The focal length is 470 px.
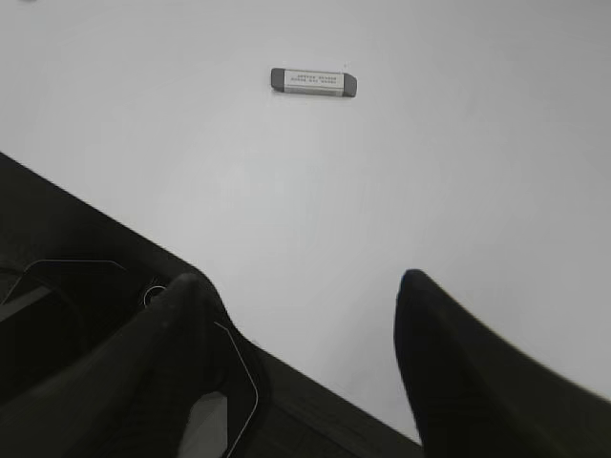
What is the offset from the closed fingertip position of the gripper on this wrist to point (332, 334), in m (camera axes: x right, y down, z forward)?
(0.019, 0.060, 0.204)

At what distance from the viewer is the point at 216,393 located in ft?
2.80

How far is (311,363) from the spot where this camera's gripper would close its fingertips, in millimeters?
216

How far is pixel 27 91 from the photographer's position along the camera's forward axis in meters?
0.35

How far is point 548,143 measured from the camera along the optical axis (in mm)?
351

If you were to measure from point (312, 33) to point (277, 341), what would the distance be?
231mm

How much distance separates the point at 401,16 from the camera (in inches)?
14.36

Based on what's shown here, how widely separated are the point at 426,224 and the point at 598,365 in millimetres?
150

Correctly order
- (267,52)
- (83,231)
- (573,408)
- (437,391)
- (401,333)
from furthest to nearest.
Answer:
(83,231)
(267,52)
(401,333)
(437,391)
(573,408)

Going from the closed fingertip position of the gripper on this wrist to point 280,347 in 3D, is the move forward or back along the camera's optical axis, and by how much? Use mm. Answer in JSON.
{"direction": "forward", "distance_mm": 202}

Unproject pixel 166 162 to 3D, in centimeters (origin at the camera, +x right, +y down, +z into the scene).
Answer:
(-10.3, -3.6, 34.4)

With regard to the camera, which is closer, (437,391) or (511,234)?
(437,391)

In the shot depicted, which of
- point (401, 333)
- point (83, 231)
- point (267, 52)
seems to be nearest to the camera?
point (401, 333)

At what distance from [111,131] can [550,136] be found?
12.80 inches

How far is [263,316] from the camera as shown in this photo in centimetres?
32.7

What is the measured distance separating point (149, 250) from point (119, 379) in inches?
39.22

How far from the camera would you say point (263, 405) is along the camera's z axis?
3.084ft

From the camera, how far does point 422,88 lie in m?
0.36

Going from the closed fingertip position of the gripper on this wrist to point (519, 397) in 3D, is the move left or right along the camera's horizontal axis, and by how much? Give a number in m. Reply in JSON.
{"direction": "right", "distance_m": 0.032}

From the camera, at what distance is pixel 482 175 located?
34.6cm

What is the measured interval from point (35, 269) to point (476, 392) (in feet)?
3.19

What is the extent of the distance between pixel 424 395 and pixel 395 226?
0.24 metres

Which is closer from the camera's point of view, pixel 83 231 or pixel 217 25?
pixel 217 25

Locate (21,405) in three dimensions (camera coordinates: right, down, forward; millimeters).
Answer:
(-41, 28, 68)

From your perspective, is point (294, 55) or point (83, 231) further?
point (83, 231)

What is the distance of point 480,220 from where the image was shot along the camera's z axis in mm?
341

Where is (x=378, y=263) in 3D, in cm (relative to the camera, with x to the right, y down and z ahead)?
(5.1, 3.7, 33.4)
